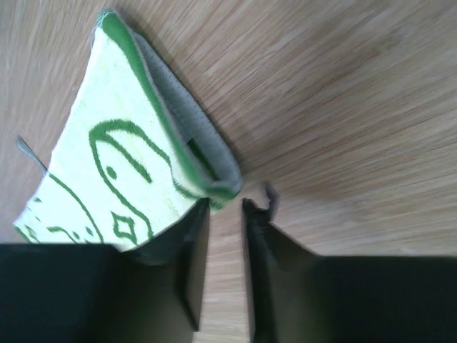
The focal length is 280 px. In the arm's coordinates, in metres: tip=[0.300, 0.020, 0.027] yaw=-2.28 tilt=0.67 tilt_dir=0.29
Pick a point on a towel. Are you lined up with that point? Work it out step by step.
Towel: pixel (138, 153)
Spot straight below the gripper: (234, 196)
Error right in the picture: about -0.078 m
Error up in the picture: about 0.005 m
Picture right, in the arm's axes = (cos(yaw), sin(yaw)) = (cos(-2.28), sin(-2.28)) = (-0.651, -0.759)
Picture up, in the arm's axes = (-sin(yaw), cos(yaw)) = (0.759, -0.651)
Move = error right * picture right + error up * picture up = -0.078 * (-0.651, -0.759) + 0.005 * (0.759, -0.651) = (0.055, 0.056) m
Target = tip + move = (0.300, 0.020) + (0.055, 0.056) = (0.355, 0.076) m
Distance to move = sqrt(0.055^2 + 0.056^2) = 0.078 m
Lined up (within 0.02 m)? 0.078 >= 0.02, so no
